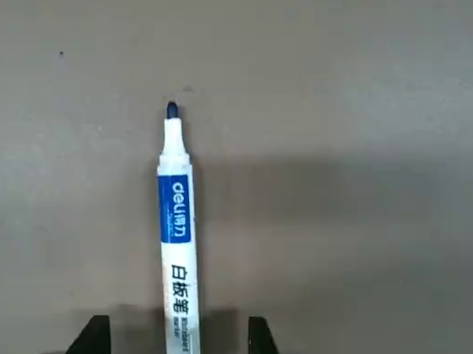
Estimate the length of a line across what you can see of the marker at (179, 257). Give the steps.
True size: about 1.4 cm
Opposite edges: (162, 259), (196, 257)
Size in the image = sqrt((196 - 162)^2 + (259 - 257)^2) = 34 px
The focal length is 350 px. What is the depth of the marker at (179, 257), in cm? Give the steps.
Depth = focal length * true size / size in the image = 350 * 1.4 / 34 = 14.4 cm
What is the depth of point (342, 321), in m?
0.163
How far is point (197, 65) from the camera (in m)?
0.151
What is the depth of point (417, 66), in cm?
14.9
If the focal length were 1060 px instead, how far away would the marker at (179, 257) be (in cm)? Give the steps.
Depth = focal length * true size / size in the image = 1060 * 1.4 / 34 = 43.6 cm
